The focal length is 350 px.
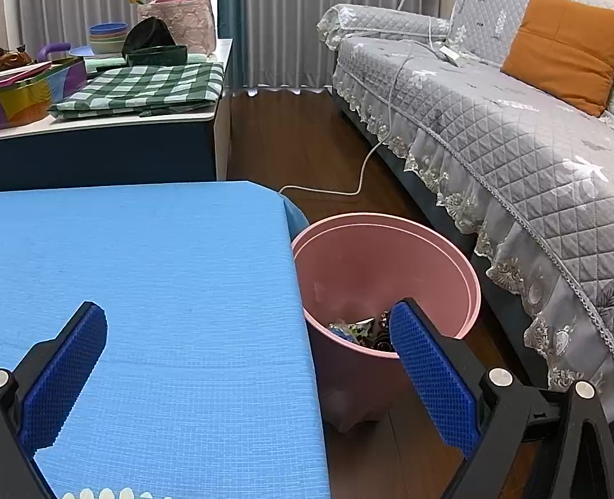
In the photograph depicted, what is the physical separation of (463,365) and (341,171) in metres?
1.163

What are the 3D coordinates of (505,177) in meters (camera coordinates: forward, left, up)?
(0.567, -0.373, 0.118)

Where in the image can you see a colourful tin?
(13, 100)

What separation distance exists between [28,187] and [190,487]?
50.2cm

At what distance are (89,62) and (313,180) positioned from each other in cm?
77.5

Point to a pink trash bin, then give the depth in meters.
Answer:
(396, 257), 0.522 meters

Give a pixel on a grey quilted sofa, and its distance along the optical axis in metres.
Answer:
(533,154), 0.492 metres

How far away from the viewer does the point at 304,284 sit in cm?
48.6

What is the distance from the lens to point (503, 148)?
563 mm

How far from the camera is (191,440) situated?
0.209 m

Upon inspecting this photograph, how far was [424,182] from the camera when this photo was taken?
2.846 ft

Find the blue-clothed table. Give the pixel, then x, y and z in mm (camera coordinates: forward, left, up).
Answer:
(110, 269), at (325, 202, -25)

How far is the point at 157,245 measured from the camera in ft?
1.194

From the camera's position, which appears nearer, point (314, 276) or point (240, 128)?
point (314, 276)

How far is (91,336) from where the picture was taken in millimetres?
90

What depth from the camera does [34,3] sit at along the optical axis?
1.326 meters

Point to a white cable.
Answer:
(361, 181)

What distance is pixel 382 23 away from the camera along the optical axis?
4.875ft

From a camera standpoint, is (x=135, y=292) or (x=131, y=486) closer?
(x=131, y=486)

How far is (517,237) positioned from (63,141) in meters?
0.748

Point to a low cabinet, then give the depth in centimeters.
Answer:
(76, 154), 40.8 centimeters

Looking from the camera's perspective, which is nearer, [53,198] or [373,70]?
[53,198]

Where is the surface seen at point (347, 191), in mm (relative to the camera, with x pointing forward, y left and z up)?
(1094, -129, 178)
